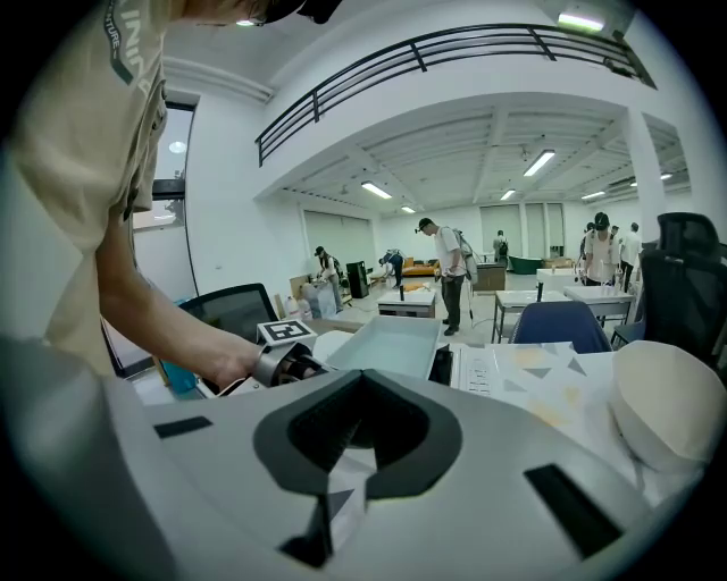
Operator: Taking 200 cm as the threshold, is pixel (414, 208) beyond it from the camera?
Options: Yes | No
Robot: Yes
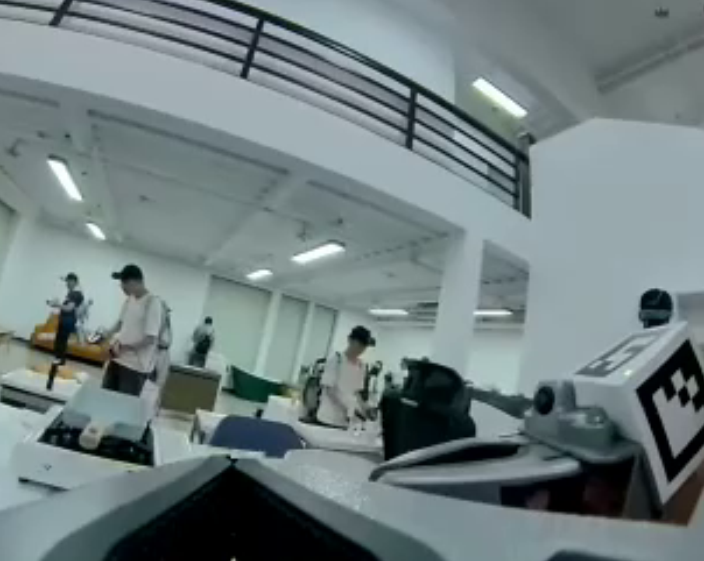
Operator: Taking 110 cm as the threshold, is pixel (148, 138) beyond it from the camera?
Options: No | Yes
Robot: Yes
